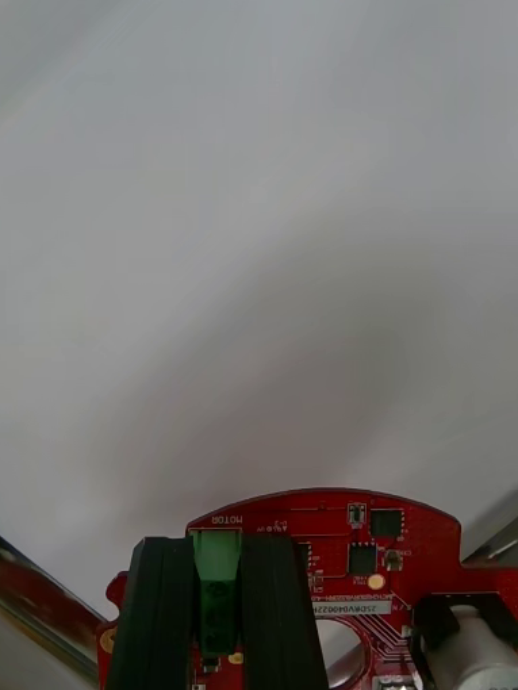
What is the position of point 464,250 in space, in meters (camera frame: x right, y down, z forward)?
(0.056, -0.026, 0.146)

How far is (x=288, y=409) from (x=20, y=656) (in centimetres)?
11.1

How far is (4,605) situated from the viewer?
154 millimetres

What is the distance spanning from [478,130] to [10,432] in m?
0.14

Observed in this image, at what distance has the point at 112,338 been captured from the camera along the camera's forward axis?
135 millimetres

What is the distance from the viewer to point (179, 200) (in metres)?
0.13

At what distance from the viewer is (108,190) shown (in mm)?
123

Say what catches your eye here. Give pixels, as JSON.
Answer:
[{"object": "circuit board", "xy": [372, 552]}, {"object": "green connector block", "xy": [217, 579]}]

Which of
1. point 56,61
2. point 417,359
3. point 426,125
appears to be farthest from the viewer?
point 417,359

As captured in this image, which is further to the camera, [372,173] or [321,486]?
[321,486]

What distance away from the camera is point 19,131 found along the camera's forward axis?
0.376 feet

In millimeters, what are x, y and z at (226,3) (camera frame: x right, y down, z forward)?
(-7, -77, 114)

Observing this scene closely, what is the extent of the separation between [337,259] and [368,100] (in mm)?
40

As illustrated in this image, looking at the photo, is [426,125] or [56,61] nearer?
[56,61]

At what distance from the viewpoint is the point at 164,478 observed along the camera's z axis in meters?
0.15

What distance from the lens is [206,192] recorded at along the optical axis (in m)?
0.13

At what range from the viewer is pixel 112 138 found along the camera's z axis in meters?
0.12

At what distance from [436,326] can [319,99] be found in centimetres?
6.9
